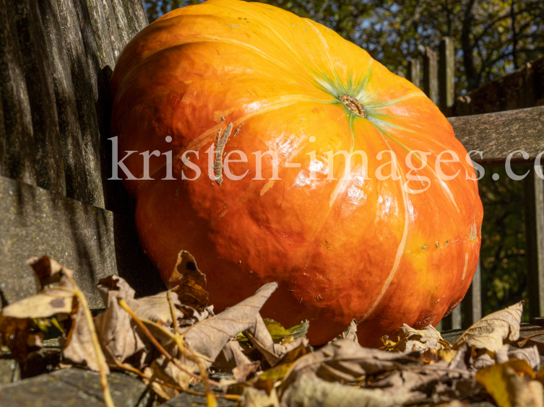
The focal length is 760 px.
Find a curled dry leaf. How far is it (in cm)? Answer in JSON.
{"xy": [343, 363], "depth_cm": 47.6}
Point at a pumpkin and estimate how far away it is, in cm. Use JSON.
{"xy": [311, 193], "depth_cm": 63.1}
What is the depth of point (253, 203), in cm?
62.2
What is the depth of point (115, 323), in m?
0.49
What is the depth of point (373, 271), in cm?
65.1
